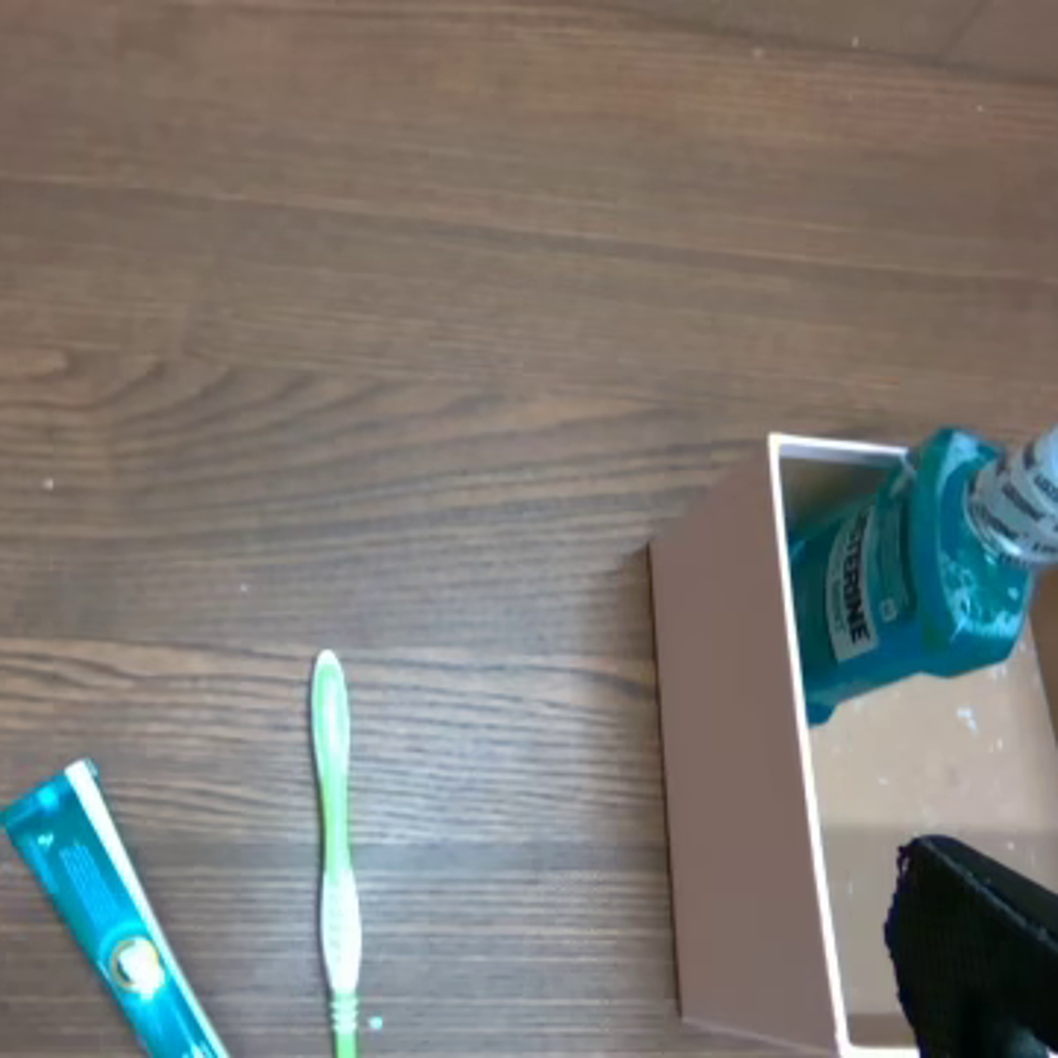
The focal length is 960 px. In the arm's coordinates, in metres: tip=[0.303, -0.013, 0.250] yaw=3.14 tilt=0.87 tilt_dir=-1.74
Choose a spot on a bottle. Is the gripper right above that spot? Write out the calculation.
Bottle: pixel (915, 562)
Where the gripper would land: (283, 914)
Offset right in the picture: about 0.174 m
Offset up in the picture: about 0.097 m
Picture right, in the arm's axes = (cos(yaw), sin(yaw)) = (cos(3.14), sin(3.14)) = (-1.000, 0.002)
Picture up, in the arm's axes = (-sin(yaw), cos(yaw)) = (-0.002, -1.000)
Move = offset right * picture right + offset up * picture up = 0.174 * (-1.000, 0.002) + 0.097 * (-0.002, -1.000) = (-0.174, -0.097) m
Target = tip + move = (0.303, -0.013) + (-0.174, -0.097) = (0.129, -0.110) m
Length of the move = sqrt((-0.174)^2 + (-0.097)^2) = 0.199 m
Lined up (within 0.02 m)? 0.199 >= 0.02, so no
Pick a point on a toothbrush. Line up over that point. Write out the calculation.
Toothbrush: pixel (342, 927)
Where the gripper would land: (283, 914)
Offset right in the picture: about 0.020 m
Offset up in the picture: about -0.004 m
Picture right, in the arm's axes = (cos(yaw), sin(yaw)) = (cos(3.14), sin(3.14)) = (-1.000, 0.002)
Picture up, in the arm's axes = (-sin(yaw), cos(yaw)) = (-0.002, -1.000)
Move = offset right * picture right + offset up * picture up = 0.020 * (-1.000, 0.002) + (-0.004) * (-0.002, -1.000) = (-0.020, 0.004) m
Target = tip + move = (0.303, -0.013) + (-0.020, 0.004) = (0.283, -0.009) m
Length of the move = sqrt((-0.020)^2 + 0.004^2) = 0.02040 m
Lined up to begin with (within 0.02 m)? 0.02040 >= 0.02, so no
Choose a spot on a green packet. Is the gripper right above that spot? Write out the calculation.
Green packet: pixel (60, 827)
Where the gripper would land: (283, 914)
Offset right in the picture: about -0.076 m
Offset up in the picture: about 0.026 m
Picture right, in the arm's axes = (cos(yaw), sin(yaw)) = (cos(3.14), sin(3.14)) = (-1.000, 0.002)
Picture up, in the arm's axes = (-sin(yaw), cos(yaw)) = (-0.002, -1.000)
Move = offset right * picture right + offset up * picture up = -0.076 * (-1.000, 0.002) + 0.026 * (-0.002, -1.000) = (0.076, -0.026) m
Target = tip + move = (0.303, -0.013) + (0.076, -0.026) = (0.379, -0.039) m
Length of the move = sqrt(0.076^2 + (-0.026)^2) = 0.080 m
Lined up (within 0.02 m)? 0.080 >= 0.02, so no
